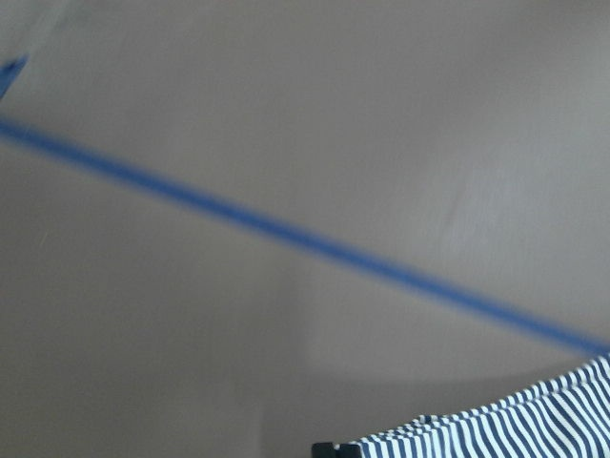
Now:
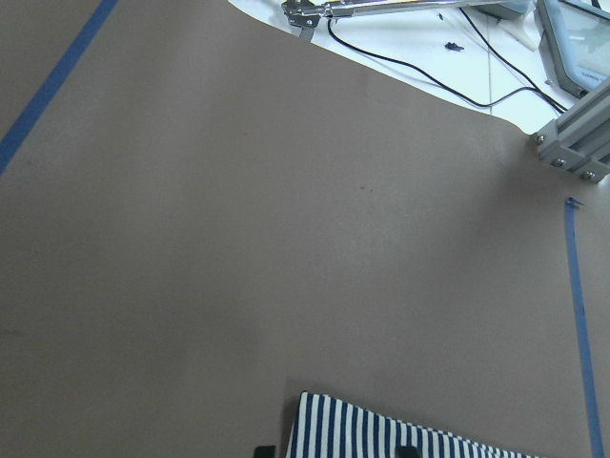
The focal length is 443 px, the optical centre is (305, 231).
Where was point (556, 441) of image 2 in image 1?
out of view
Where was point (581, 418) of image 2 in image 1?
out of view
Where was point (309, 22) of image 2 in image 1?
out of view
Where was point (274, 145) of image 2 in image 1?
out of view
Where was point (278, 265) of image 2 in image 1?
out of view
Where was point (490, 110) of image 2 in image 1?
out of view
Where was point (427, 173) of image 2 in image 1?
out of view
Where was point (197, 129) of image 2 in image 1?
out of view
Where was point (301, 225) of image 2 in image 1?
out of view
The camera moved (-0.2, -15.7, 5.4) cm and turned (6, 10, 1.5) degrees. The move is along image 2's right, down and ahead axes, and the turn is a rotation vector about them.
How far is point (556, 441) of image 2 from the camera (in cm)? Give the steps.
Same point in image 1: out of view, so can't triangulate
Estimated depth ≈ 28.1 cm
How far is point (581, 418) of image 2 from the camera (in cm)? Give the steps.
Same point in image 1: out of view, so can't triangulate
Estimated depth ≈ 29.5 cm
